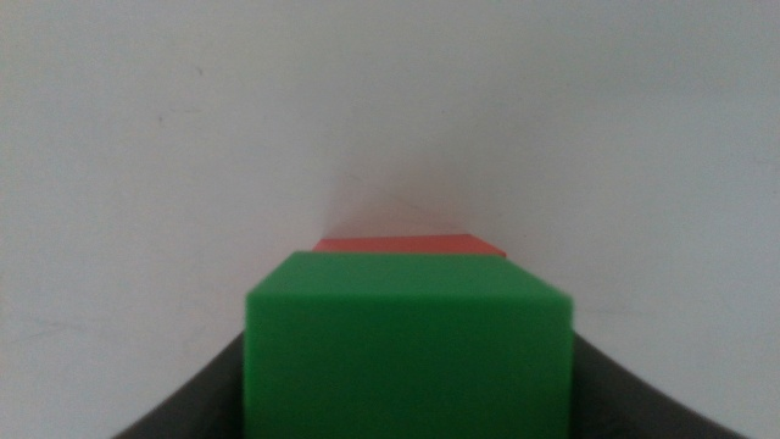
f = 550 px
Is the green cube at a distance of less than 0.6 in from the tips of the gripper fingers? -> no
